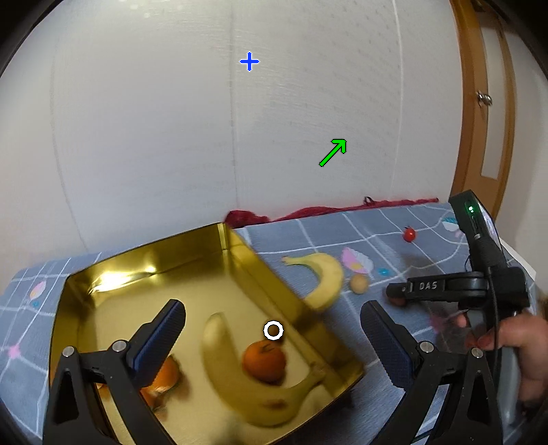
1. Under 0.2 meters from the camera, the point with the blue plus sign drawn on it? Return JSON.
{"estimate": false}
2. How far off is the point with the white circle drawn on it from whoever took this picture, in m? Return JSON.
{"estimate_m": 0.213}
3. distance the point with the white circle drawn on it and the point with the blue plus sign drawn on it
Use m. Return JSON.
{"estimate_m": 0.418}
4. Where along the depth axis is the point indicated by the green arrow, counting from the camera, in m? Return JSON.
{"estimate_m": 0.394}
